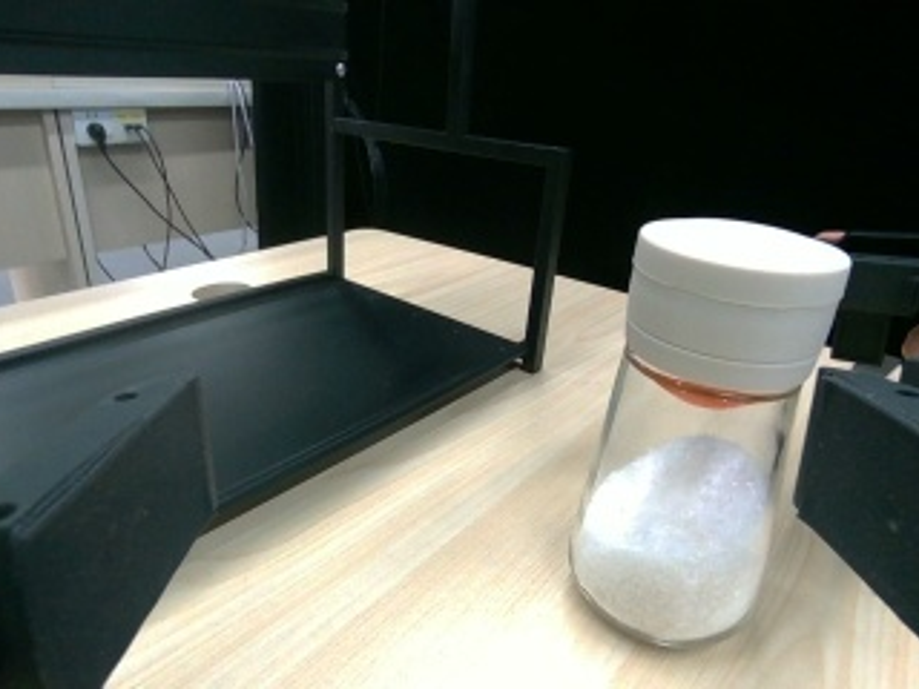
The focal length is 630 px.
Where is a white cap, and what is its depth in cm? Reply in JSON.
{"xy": [739, 282], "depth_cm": 16.0}
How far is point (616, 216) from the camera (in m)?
1.16
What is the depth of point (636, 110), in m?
1.09
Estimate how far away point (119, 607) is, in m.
0.07
